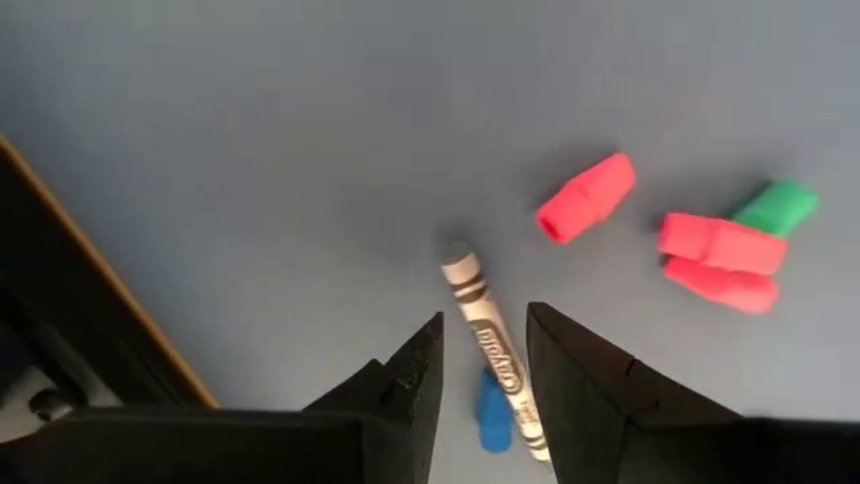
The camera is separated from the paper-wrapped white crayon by 119 mm.
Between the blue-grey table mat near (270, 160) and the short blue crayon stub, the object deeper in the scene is the short blue crayon stub.
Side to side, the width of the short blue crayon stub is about 10 mm.
